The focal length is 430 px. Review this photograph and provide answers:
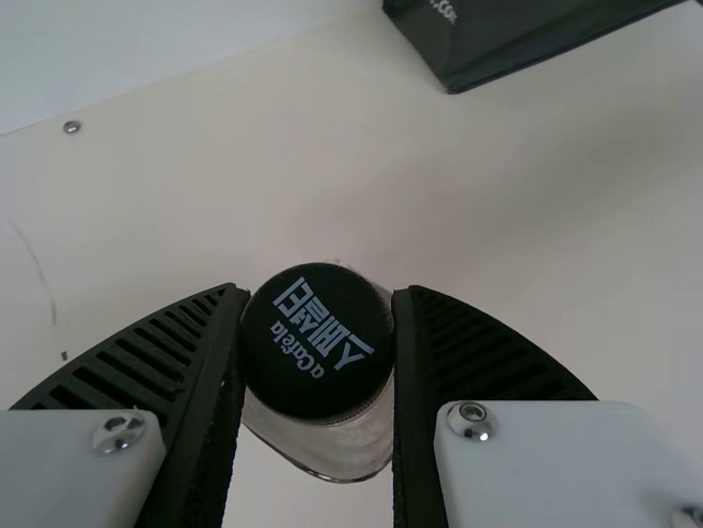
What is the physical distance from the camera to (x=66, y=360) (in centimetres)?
29.5

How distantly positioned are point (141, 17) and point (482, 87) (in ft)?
0.972

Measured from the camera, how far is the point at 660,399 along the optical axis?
27.4 centimetres

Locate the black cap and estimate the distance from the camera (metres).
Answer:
[317,350], 0.105 metres

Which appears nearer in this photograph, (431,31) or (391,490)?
(391,490)

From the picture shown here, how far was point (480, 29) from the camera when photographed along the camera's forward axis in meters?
0.342

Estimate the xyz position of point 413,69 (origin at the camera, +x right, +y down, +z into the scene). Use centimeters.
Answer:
(5.7, -17.4, 39.6)

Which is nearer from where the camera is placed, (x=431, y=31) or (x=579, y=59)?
(x=431, y=31)

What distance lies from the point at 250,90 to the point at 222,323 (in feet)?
1.105

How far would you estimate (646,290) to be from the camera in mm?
304

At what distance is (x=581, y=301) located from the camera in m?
0.302

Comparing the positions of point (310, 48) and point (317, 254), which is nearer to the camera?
point (317, 254)

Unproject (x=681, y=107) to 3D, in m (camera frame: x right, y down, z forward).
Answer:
(0.288, -0.131, 0.370)

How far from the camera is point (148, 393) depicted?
8.1 centimetres

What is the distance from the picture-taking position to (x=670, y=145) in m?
0.354

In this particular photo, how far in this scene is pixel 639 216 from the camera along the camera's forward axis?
0.328 meters

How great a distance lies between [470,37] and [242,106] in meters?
0.203

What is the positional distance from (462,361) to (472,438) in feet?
0.087
